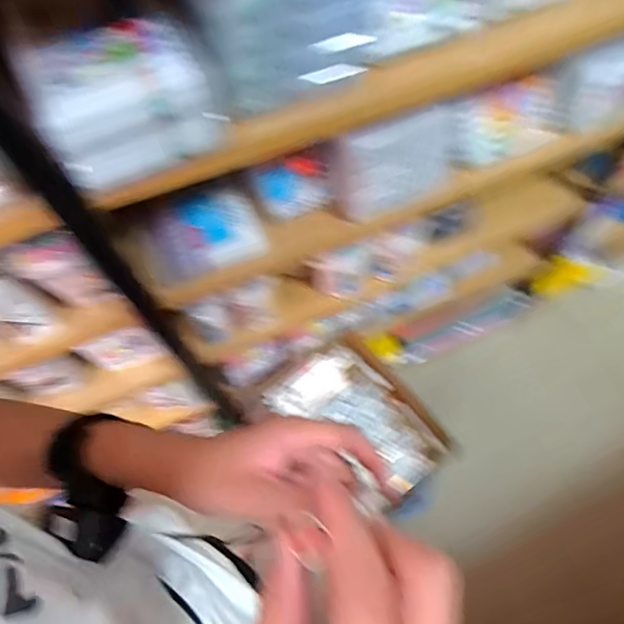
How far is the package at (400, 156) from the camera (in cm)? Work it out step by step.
Edge pixels: (338, 182), (453, 144)
Physical span ~ 17.6 cm
Span in the image = sqrt((453 - 338)**2 + (182 - 144)**2) = 121 px
Focal length ~ 460 px
Depth = focal length * physical span / span in the image = 460 * 17.6 / 121 = 66.9 cm
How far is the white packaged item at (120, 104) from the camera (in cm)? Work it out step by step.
Edge pixels: (36, 129), (212, 66)
Physical span ~ 18.2 cm
Span in the image = sqrt((212 - 36)**2 + (129 - 66)**2) = 187 px
Depth = focal length * physical span / span in the image = 460 * 18.2 / 187 = 44.8 cm
